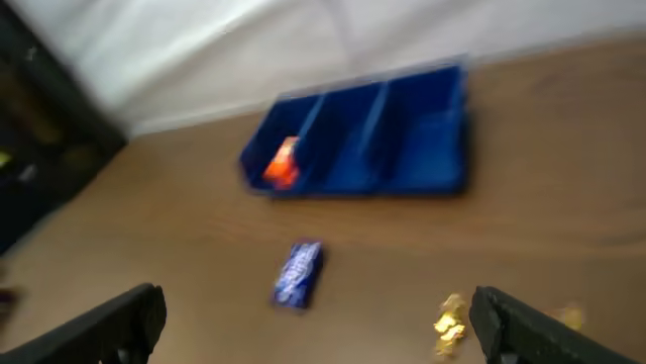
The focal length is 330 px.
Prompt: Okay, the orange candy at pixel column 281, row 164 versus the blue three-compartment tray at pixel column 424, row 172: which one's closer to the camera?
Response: blue three-compartment tray

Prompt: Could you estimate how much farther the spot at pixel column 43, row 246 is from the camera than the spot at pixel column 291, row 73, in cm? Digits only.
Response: 12.3

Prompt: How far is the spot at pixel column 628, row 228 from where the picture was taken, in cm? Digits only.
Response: 28.0

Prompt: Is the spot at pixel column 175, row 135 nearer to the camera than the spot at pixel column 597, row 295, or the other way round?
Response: spot at pixel column 597, row 295

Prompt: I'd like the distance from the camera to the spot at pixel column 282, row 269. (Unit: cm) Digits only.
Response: 41.0

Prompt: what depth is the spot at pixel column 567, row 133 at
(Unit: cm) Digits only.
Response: 36.7

